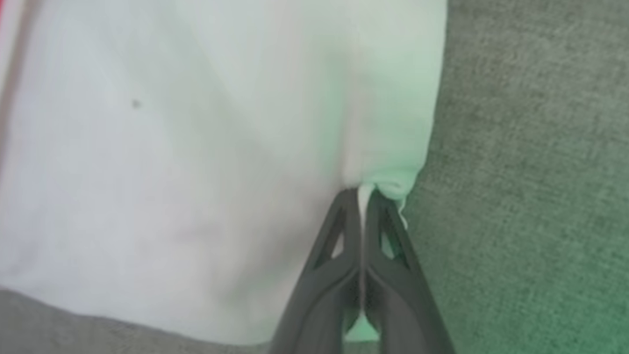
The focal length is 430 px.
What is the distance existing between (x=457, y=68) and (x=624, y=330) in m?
0.057

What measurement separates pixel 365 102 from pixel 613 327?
0.202 ft

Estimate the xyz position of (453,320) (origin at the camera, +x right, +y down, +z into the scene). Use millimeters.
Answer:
(28, 29, 90)

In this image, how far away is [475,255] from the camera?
0.084 metres

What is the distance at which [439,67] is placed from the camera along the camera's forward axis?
0.073 m

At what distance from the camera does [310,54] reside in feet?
0.256

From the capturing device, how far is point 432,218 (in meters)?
0.085

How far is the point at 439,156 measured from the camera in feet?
0.261

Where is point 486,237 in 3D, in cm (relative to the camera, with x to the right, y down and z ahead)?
(3.2, 1.2, 8.1)

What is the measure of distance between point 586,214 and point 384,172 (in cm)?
3.6

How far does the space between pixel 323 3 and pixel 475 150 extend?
0.038 m

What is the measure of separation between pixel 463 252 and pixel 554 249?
16 millimetres

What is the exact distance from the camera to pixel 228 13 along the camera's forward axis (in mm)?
81

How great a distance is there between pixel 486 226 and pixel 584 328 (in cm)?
2.6

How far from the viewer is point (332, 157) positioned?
84mm

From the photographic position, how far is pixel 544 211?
7.5cm

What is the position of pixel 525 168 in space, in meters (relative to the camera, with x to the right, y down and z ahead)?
(0.037, -0.001, 0.074)

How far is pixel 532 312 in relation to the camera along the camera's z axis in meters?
0.083
